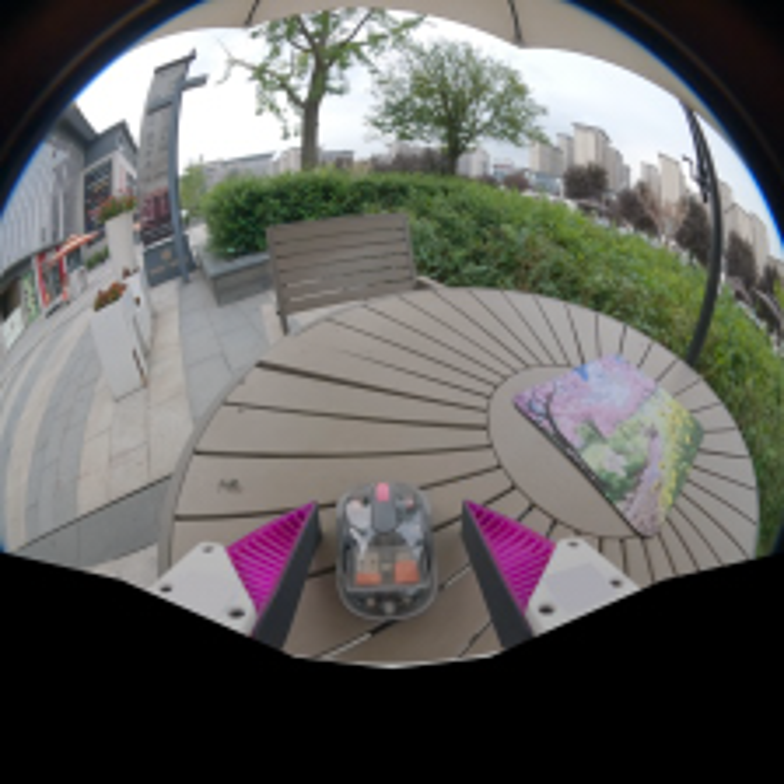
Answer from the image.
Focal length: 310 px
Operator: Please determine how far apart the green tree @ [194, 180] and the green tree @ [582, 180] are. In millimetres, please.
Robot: 6623 millimeters
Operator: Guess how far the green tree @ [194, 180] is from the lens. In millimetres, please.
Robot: 3026 millimeters
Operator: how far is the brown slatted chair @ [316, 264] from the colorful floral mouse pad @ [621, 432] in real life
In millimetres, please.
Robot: 926 millimeters
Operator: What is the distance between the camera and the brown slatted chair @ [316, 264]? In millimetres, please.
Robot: 904 millimeters
